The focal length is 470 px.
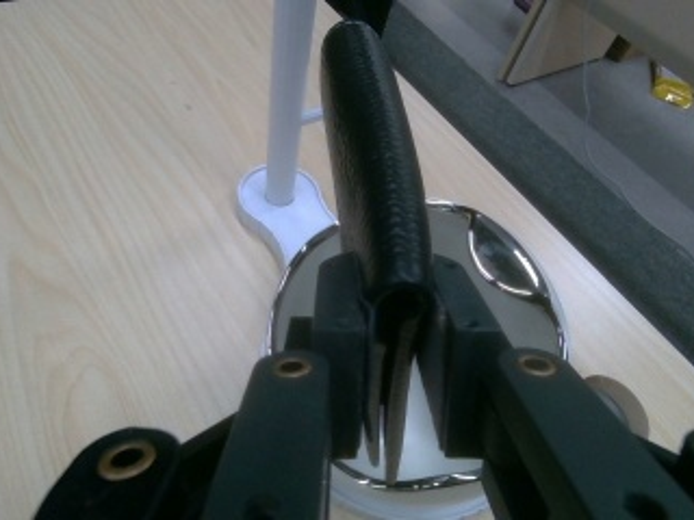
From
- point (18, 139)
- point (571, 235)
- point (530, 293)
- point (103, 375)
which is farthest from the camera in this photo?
point (571, 235)

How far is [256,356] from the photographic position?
27.2 centimetres

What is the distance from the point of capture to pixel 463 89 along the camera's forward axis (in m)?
1.609

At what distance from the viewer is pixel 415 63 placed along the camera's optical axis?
165.2 cm

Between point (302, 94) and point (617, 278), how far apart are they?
1.248 metres

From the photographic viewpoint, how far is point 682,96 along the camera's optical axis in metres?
1.795

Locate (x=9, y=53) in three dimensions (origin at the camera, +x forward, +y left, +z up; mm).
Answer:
(380, 275, 169)

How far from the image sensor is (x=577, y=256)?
1.188ft

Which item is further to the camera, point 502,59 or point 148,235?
point 502,59

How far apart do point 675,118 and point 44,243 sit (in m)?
2.094

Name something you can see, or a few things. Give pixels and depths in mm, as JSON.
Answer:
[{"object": "black wallet", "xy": [374, 163], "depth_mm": 90}]

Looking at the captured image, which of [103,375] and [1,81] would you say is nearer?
[103,375]

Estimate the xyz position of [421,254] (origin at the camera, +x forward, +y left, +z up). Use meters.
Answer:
(0.085, -0.013, 0.001)

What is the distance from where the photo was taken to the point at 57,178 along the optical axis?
1.046ft

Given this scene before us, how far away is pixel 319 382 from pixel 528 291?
0.142 m

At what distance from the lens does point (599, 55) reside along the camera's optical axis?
1849mm

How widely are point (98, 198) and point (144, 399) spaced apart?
147 mm

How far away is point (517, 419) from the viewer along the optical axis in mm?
62
